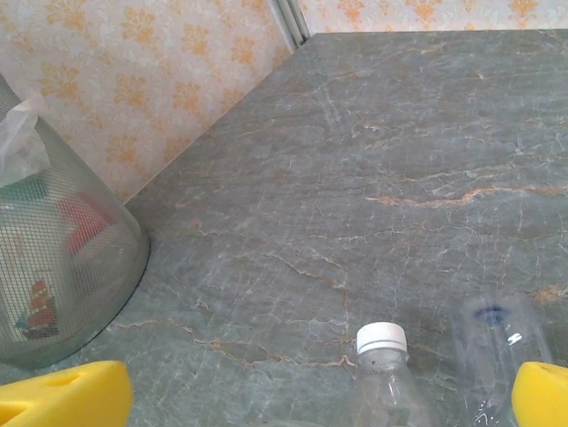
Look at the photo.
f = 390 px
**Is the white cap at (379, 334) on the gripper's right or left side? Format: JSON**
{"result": "right"}

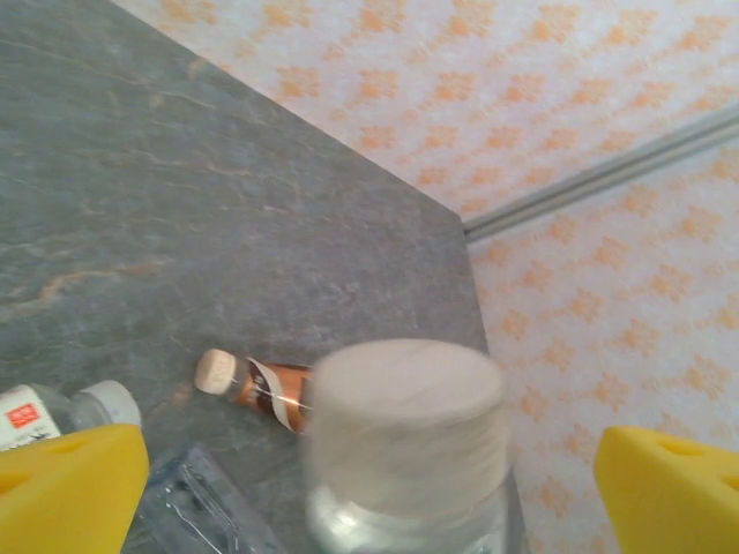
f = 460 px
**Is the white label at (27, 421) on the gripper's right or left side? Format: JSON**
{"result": "left"}

